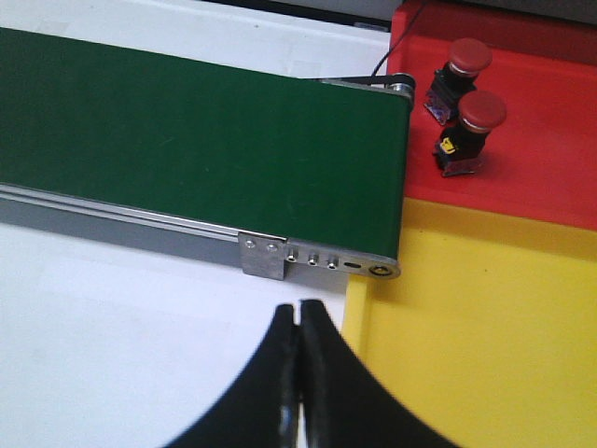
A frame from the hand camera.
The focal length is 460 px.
pixel x=57, y=133 or pixel x=227, y=52 farther away: pixel x=227, y=52
straight-line distance pixel x=57, y=133 to pixel x=227, y=52: 21.4 centimeters
pixel x=147, y=229 minus pixel x=129, y=204 depth: 7.1 centimeters
depth at pixel x=92, y=349: 34.1 centimeters
pixel x=433, y=301 / pixel x=147, y=229 distance: 24.4 centimeters
